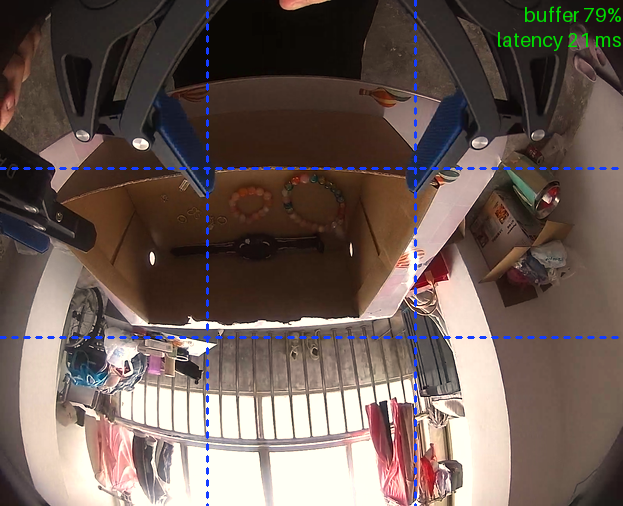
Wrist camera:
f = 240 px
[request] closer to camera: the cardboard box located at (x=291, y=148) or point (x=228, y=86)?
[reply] the cardboard box located at (x=291, y=148)
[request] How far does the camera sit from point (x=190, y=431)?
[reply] 1.383 meters
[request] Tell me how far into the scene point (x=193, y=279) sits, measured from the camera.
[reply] 0.305 meters
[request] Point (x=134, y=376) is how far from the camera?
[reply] 1.151 meters
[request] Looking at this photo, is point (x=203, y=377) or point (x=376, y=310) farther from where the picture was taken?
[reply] point (x=203, y=377)
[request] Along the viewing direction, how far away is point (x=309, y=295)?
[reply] 0.307 meters
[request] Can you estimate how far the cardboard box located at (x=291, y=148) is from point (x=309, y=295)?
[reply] 0.211 meters
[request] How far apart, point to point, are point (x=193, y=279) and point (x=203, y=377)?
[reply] 1.868 meters
